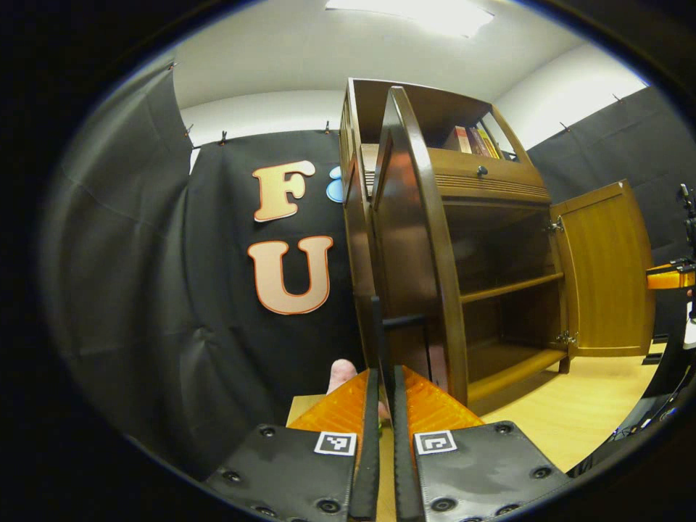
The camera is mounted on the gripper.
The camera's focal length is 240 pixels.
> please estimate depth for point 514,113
About 48.1 in from the camera.
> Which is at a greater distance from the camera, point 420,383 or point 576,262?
Point 576,262 is deeper.
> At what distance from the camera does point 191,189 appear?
31.0 in.
